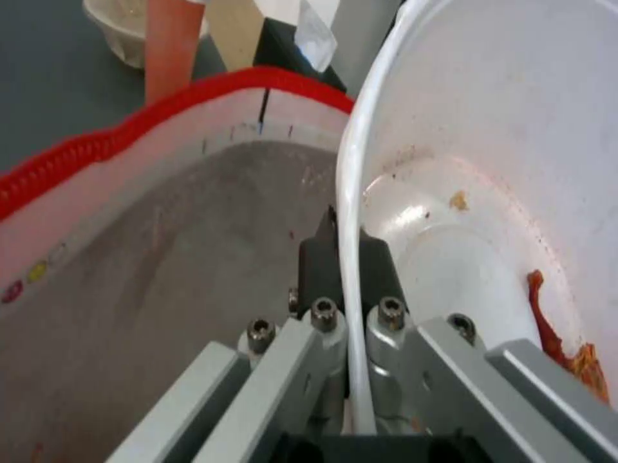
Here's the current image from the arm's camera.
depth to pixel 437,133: 8 inches
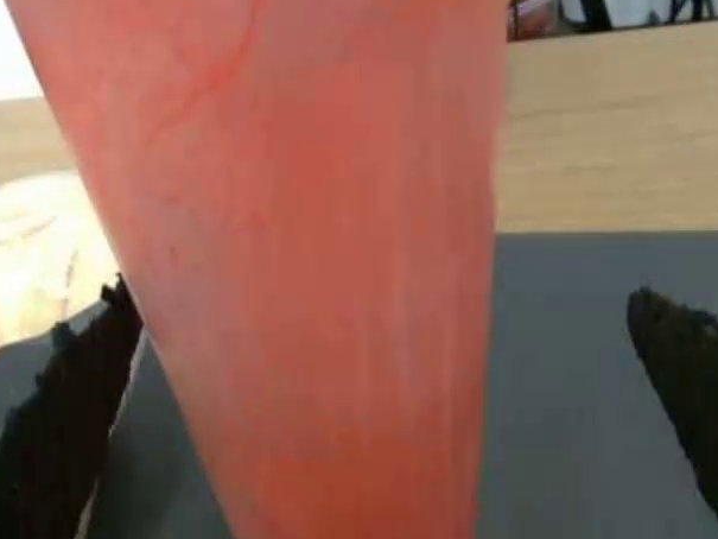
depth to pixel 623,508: 8 inches
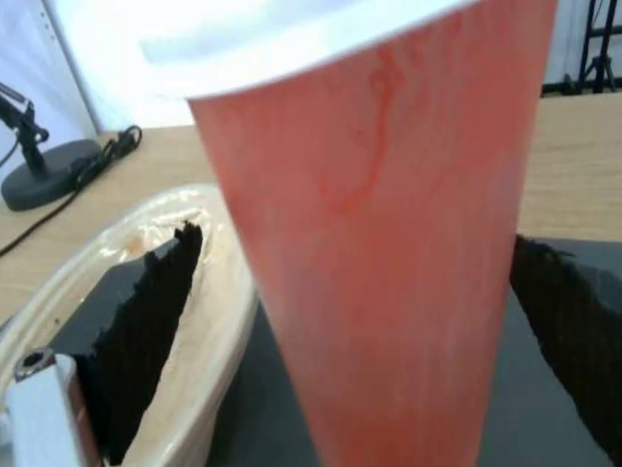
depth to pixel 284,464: 8 inches
